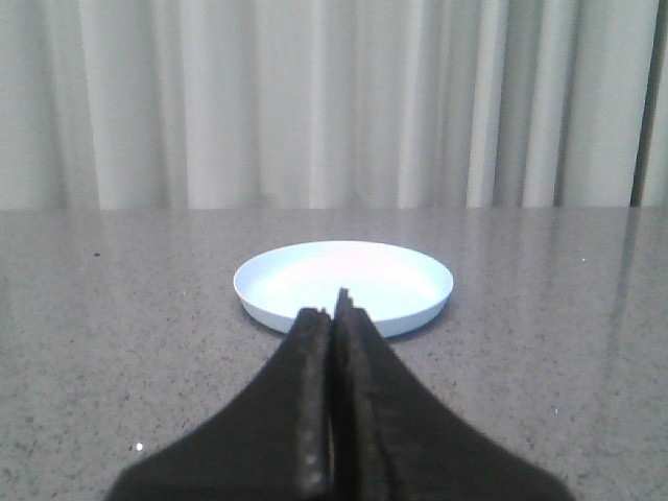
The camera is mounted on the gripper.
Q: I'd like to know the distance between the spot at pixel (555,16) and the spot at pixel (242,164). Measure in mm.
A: 482 millimetres.
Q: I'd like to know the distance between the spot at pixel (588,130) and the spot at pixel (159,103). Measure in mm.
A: 631 millimetres.
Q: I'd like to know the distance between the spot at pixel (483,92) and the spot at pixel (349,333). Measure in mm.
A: 688 millimetres.
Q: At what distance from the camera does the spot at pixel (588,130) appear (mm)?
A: 764 millimetres.
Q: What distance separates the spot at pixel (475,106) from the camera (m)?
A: 0.737 metres.
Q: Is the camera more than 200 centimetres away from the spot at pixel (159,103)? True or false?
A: False.
